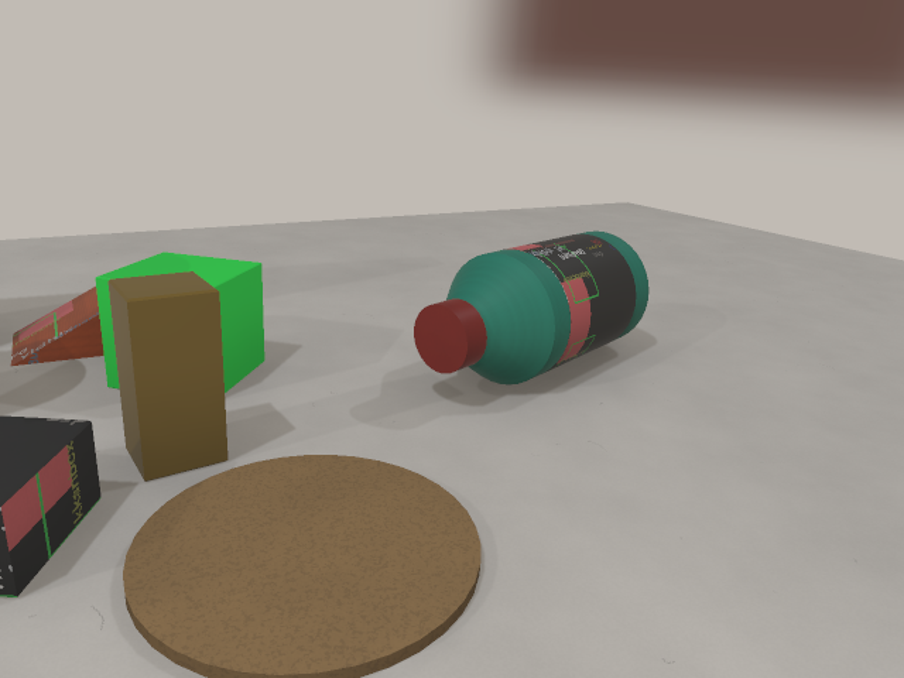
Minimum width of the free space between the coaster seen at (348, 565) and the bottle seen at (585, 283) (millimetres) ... 58 millimeters
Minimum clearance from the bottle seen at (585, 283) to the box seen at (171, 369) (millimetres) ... 88 millimeters
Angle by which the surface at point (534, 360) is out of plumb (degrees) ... 20°
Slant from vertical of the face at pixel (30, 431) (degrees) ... 90°
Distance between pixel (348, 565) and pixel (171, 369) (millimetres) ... 88 millimeters
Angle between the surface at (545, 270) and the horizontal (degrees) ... 33°
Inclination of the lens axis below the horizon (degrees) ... 20°
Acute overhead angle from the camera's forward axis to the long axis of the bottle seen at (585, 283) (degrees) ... 39°
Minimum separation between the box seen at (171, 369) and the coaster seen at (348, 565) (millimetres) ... 11 millimeters
